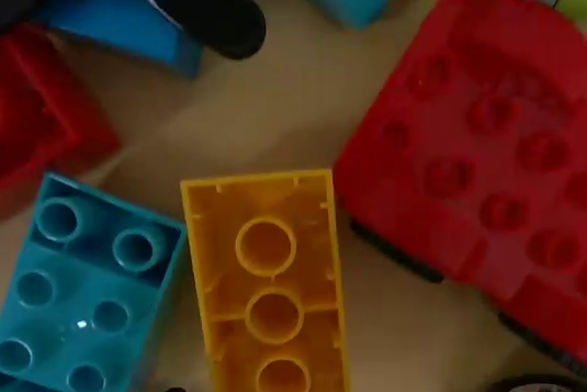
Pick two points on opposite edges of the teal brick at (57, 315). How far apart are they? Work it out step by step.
Actual size: about 3.1 cm
Endpoints: (4, 297), (145, 345)
Size in pixels = sqrt((145 - 4)^2 + (345 - 297)^2) = 149 px
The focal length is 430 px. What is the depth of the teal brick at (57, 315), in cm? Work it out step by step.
Distance = focal length * actual size / size in pixels = 430 * 3.1 / 149 = 8.9 cm
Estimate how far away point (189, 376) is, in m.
0.122
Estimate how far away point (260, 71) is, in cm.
11.0
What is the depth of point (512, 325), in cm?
11.4
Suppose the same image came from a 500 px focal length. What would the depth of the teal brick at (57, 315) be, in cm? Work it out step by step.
Distance = focal length * actual size / size in pixels = 500 * 3.1 / 149 = 10.4 cm
